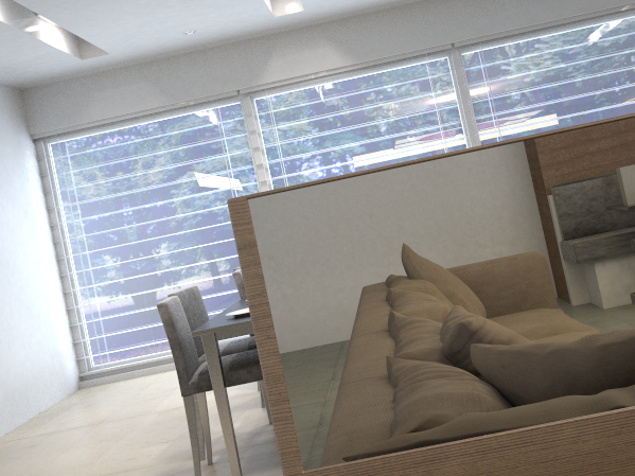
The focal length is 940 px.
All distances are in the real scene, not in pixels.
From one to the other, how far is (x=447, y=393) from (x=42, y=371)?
6421mm

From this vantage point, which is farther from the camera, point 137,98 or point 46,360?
point 137,98

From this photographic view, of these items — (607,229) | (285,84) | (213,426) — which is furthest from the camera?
(285,84)

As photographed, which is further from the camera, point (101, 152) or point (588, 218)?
point (101, 152)

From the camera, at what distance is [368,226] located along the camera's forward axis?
1075 mm

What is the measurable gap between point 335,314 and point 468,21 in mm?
6696

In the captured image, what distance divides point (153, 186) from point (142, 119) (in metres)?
0.56

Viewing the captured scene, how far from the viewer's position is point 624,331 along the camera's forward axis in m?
1.06

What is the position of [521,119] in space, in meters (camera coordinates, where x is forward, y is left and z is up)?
(7.58, -1.66, 0.97)

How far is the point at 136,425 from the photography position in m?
5.54

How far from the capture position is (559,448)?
1.07 meters

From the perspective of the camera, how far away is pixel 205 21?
6618 millimetres

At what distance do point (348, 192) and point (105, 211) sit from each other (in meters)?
7.01

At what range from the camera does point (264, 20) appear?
6979 millimetres

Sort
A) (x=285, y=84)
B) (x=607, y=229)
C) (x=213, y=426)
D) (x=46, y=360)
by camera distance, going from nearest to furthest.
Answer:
(x=607, y=229)
(x=213, y=426)
(x=46, y=360)
(x=285, y=84)

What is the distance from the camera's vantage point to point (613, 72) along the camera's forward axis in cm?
751

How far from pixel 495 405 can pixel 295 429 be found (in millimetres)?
229

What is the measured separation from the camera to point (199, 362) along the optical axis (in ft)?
14.2

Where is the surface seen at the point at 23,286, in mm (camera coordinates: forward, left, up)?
(7001, 2176, -357)

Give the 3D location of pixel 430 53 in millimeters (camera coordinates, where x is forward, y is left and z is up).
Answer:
(7531, -922, 1500)

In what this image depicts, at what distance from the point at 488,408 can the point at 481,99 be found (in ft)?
22.2

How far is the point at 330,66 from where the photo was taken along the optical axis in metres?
7.50

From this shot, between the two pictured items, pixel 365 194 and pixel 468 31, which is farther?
pixel 468 31
